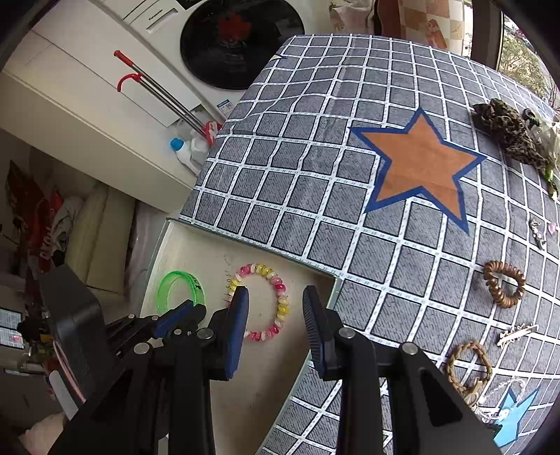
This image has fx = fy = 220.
(1) The spot at (231, 218) or the spot at (288, 325): which one is nearer the camera?
Solution: spot at (288, 325)
(2) Could you estimate how far the spot at (256, 176) is from the camera? Measure in inches. Roughly is fine.
Solution: 10
(3) Depth of the spot at (124, 247) from the viewer? Measure in inches. Roughly is fine.
Solution: 42
(4) What's the camera depth reading for the spot at (294, 314)? Measure in inches. Roughly is fine.
Solution: 7
